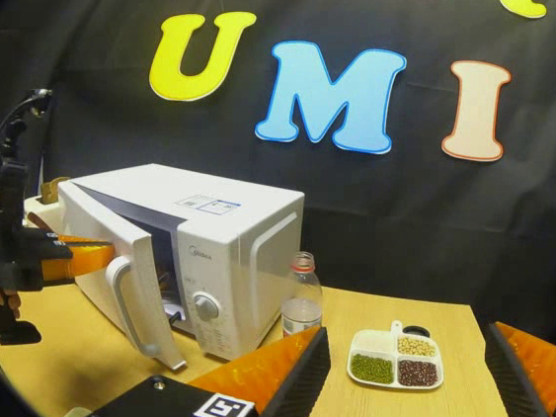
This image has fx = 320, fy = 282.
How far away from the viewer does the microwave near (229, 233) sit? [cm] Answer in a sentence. The z-distance from the camera to the microwave near (229, 233) is 38.4 centimeters.
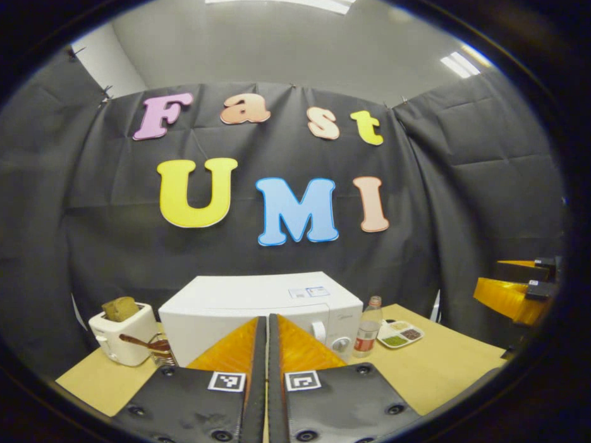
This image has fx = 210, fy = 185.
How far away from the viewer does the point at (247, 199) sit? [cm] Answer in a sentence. The z-distance from the camera to the point at (247, 199) is 85.1 centimeters.
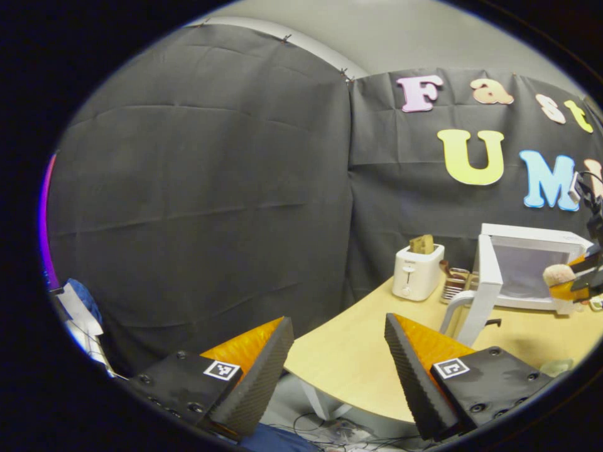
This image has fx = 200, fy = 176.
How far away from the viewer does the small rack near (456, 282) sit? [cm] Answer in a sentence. The z-distance from the camera to the small rack near (456, 282) is 47.0 centimeters.
